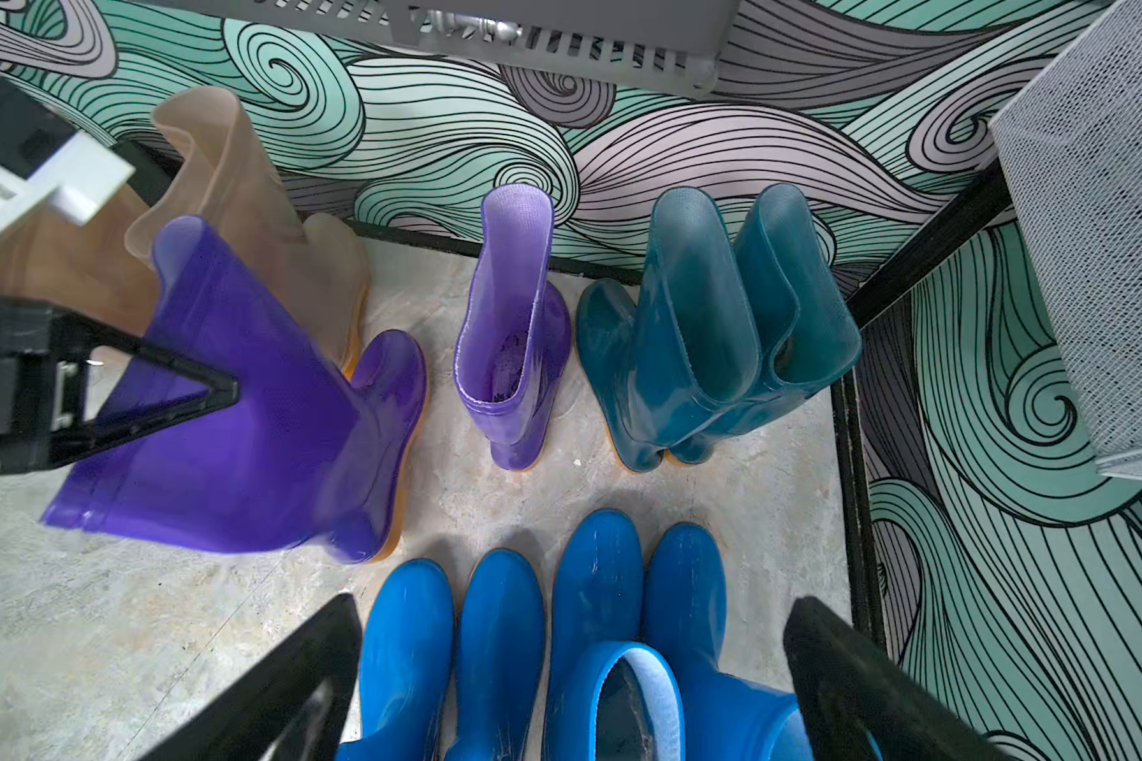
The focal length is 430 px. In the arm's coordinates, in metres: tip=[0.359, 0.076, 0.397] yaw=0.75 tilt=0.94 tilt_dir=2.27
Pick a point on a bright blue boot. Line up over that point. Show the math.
Bright blue boot: pixel (744, 721)
Spot straight below the gripper: (541, 615)
Offset right in the picture ≈ 0.102 m
Offset up in the picture ≈ -0.044 m
Picture right, in the arm's axes = (cos(yaw), sin(yaw)) = (cos(0.75), sin(0.75)) = (0.732, 0.682)
Picture up, in the arm's axes = (-sin(yaw), cos(yaw)) = (-0.682, 0.732)
Move = offset right * picture right + offset up * picture up = 0.102 * (0.732, 0.682) + (-0.044) * (-0.682, 0.732) = (0.105, 0.037) m
Goal = tip + move = (0.359, 0.076) + (0.105, 0.037) = (0.464, 0.113) m
Length of the move = sqrt(0.105^2 + 0.037^2) = 0.111 m
Lined up to begin with (within 0.02 m)? 0.111 >= 0.02, so no
